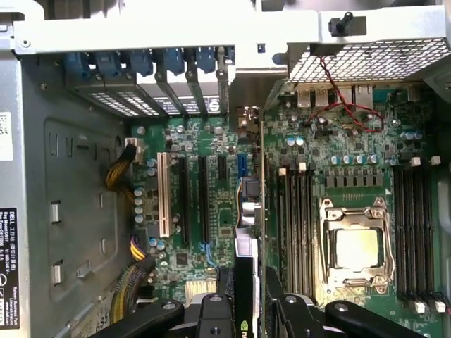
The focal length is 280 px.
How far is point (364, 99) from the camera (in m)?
0.263
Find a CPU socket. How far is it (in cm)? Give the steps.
Pixel: (356, 250)
Opposite edges: (356, 207), (358, 286)
Size in the image = √((358 - 356)² + (286 - 207)²) = 79 px
Actual size ≈ 8.2 cm
Distance = focal length · actual size / size in the image = 280 · 8.2 / 79 = 29.1 cm
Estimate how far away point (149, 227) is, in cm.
28.8
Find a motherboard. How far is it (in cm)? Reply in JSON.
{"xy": [353, 232], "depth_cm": 28.5}
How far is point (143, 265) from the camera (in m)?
0.226
